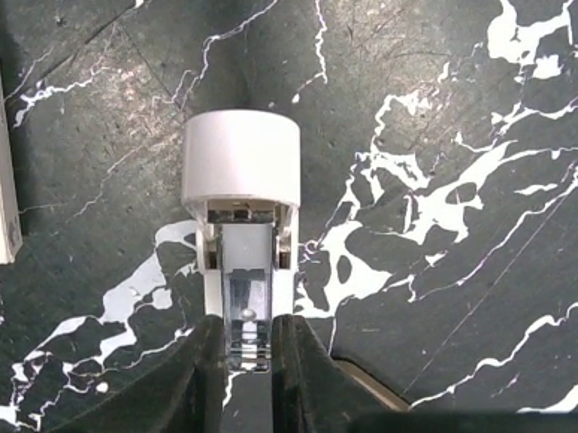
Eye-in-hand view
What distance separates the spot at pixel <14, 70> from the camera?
159 mm
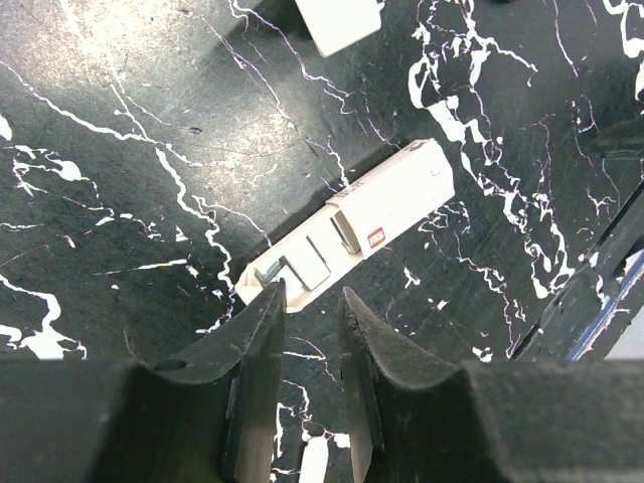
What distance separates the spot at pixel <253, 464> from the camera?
78 mm
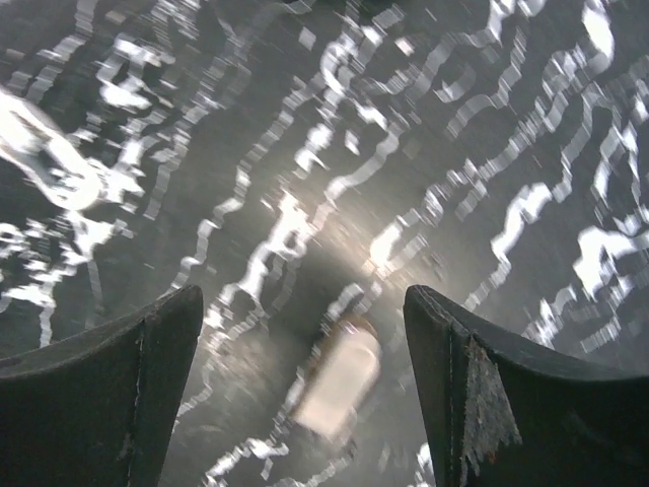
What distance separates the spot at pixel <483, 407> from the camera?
83 mm
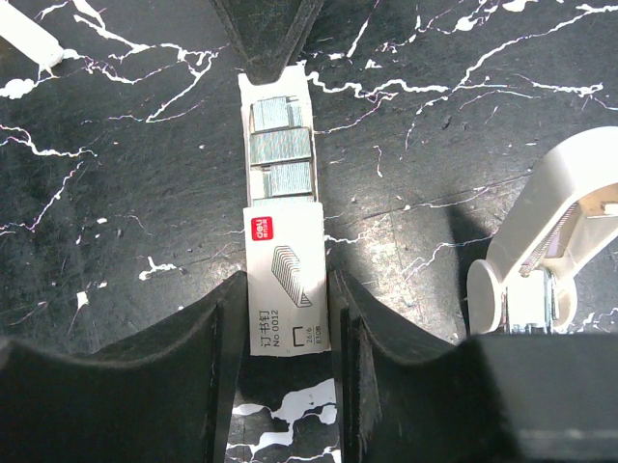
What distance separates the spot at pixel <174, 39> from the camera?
162 mm
